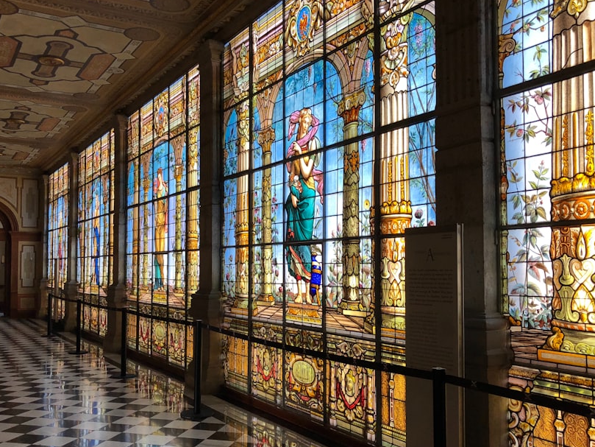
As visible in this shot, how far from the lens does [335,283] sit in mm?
6133

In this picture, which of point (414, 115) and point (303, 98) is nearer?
point (414, 115)

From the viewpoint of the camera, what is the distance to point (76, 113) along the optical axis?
14.2m

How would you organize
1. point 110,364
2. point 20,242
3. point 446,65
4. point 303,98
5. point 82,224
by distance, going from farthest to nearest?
point 20,242, point 82,224, point 110,364, point 303,98, point 446,65

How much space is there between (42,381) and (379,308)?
663cm

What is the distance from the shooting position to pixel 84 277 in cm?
1656

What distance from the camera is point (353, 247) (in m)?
5.91

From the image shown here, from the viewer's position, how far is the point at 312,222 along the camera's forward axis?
258 inches

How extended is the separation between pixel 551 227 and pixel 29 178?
73.0 ft

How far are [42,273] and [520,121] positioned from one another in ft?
71.0

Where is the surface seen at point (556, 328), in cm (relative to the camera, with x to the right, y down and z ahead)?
(181, 74, 401)

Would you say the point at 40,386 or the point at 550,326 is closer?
the point at 550,326

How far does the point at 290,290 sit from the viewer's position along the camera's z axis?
6870 mm

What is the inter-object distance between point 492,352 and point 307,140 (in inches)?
136

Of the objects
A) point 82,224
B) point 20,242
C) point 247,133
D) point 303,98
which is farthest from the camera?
point 20,242

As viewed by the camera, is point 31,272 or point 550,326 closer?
point 550,326

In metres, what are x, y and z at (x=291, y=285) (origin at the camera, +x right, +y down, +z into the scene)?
(-0.07, 0.75, 6.86)

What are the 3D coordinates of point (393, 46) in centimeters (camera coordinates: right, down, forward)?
(92, -171, 558)

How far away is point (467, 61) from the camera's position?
452 cm

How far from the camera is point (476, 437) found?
420cm

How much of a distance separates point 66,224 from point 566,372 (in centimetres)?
1793

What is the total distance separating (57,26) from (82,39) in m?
0.55

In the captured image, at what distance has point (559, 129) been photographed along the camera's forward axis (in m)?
4.09
